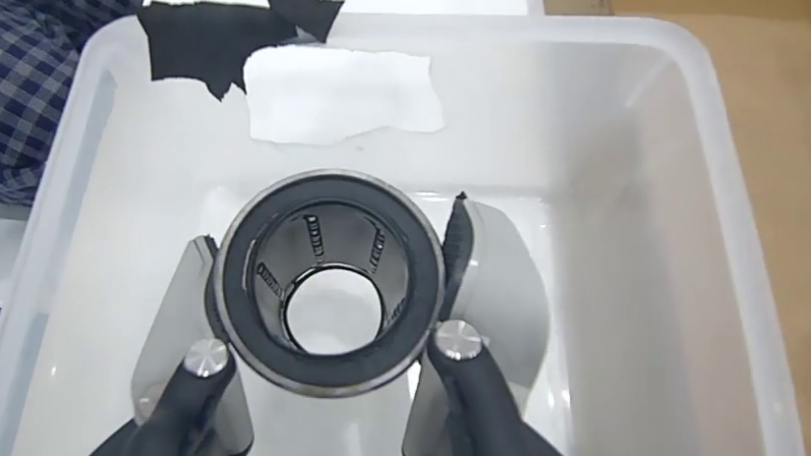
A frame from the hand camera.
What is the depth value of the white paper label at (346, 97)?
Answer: 174 mm
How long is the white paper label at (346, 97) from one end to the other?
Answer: 70 mm
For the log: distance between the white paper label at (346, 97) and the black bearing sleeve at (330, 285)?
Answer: 86 mm
